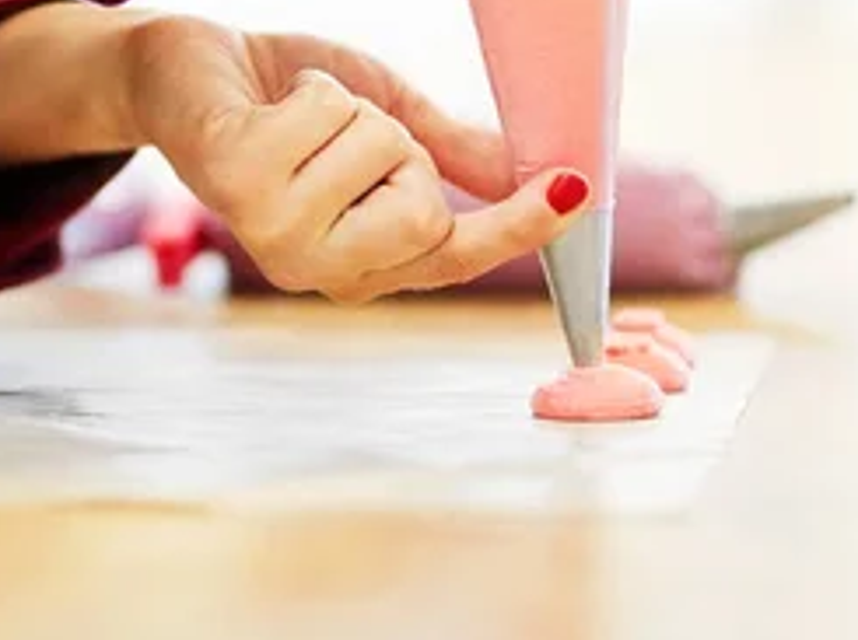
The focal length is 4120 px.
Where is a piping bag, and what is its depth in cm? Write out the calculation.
Pixel: (639, 246)
Edge pixels: (64, 232), (856, 197)
Size in pixels = √((856 - 64)² + (232 - 197)²) = 793 px
Real size ≈ 30.8 cm
Distance from the camera = focal length · real size / size in pixels = 4120 · 30.8 / 793 = 160.0 cm
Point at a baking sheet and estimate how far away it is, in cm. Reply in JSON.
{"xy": [117, 424], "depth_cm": 122.0}
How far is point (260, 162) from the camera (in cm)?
120.1
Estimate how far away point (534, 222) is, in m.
1.171
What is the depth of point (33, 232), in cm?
146.8
